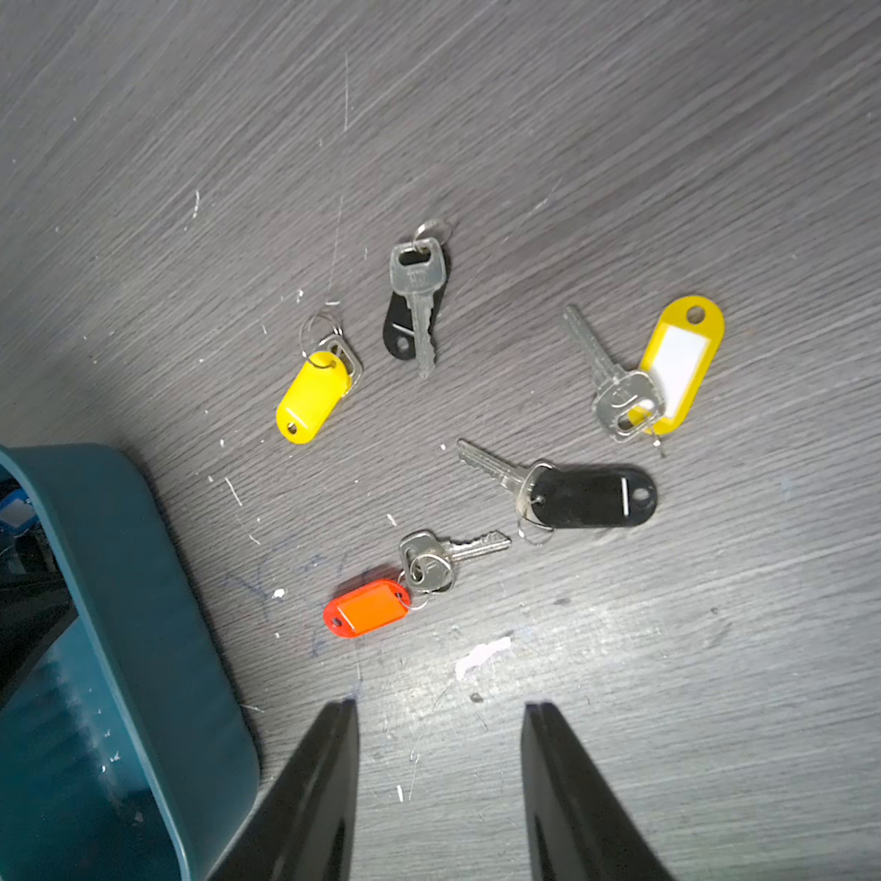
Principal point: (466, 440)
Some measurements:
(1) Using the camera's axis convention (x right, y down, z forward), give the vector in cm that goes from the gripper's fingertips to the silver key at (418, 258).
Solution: [-1.6, -12.4, 11.6]
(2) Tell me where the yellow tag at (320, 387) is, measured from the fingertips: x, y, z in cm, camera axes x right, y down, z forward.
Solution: [-6.4, -7.5, 13.8]
